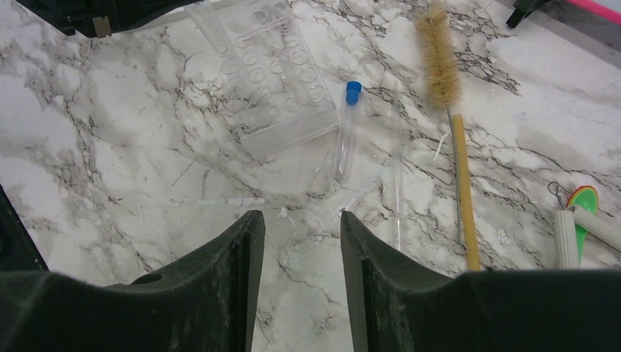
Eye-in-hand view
Because of the white cylinder @ (585,219), which side of the frame is the safe lane, left or right?
Answer:
Left.
In image pixel coordinates, with x growing rightward, does the white cylinder @ (585,219) have a smaller x value than the brush @ (443,84)?
Answer:
No.
